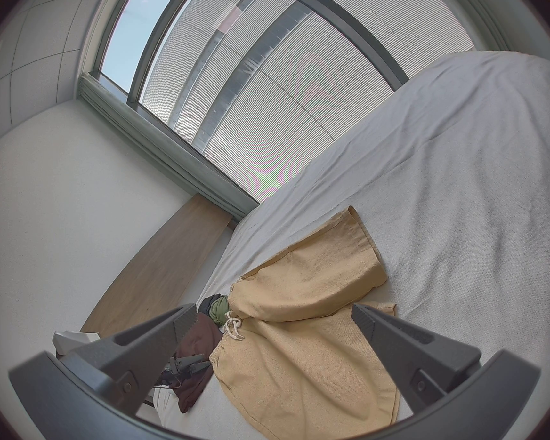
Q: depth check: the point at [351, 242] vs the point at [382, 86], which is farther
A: point at [382, 86]
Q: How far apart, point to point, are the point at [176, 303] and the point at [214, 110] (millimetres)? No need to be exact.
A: 1349
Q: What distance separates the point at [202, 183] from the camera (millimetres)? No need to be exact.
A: 1304
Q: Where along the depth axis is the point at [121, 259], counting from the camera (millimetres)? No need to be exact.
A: 789
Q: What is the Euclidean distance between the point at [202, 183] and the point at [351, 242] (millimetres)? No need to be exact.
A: 1299
